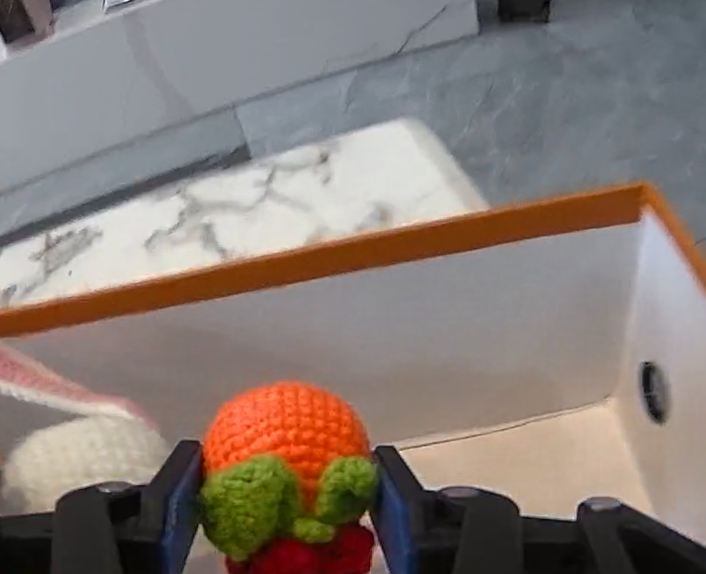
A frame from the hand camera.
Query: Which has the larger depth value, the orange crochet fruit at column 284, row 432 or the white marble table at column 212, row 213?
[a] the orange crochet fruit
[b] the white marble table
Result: [b]
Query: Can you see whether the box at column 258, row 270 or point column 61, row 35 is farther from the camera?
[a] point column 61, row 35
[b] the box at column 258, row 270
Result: [a]
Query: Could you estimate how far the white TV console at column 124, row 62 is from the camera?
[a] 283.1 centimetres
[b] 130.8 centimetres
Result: [b]
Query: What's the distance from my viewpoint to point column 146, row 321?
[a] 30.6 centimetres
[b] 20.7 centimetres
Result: [b]
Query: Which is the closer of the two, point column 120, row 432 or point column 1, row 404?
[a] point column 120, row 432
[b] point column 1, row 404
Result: [a]
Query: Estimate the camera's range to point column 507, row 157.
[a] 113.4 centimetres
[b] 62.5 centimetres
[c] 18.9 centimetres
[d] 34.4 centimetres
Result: [a]
